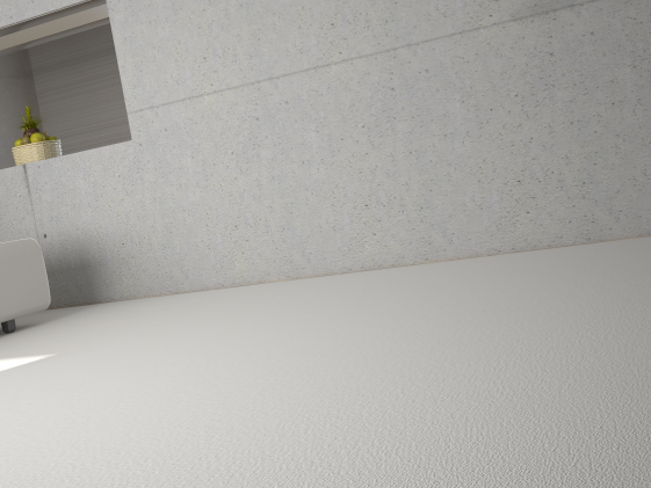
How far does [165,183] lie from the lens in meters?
6.38

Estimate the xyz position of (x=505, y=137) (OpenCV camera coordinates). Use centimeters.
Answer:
(93, -56, 539)

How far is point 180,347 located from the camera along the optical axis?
13.9 feet

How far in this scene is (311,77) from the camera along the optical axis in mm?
5824

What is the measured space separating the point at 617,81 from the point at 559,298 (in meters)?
1.73

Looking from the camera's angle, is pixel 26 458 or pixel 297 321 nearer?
pixel 26 458

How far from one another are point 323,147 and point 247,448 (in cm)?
353

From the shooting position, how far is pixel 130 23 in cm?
632

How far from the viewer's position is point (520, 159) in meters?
5.38

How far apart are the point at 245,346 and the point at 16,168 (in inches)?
140

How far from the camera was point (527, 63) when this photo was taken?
208 inches

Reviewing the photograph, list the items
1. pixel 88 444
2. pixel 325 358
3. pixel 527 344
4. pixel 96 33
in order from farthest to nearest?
pixel 96 33, pixel 325 358, pixel 527 344, pixel 88 444

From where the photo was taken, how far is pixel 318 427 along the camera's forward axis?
2574 millimetres

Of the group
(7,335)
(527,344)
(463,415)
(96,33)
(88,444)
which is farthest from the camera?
(96,33)

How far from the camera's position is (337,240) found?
5.91m

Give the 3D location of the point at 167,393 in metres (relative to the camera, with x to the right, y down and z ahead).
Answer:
(-0.51, 0.48, 3.32)

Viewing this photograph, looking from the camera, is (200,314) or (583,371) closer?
(583,371)

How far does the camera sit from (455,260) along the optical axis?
5.59 m

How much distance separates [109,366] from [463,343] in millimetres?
1508

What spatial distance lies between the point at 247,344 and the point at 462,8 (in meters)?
2.36

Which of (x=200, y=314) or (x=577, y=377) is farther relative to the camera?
(x=200, y=314)

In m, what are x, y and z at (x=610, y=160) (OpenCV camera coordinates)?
(1.41, -0.42, 5.18)

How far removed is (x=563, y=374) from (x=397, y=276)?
2.67m
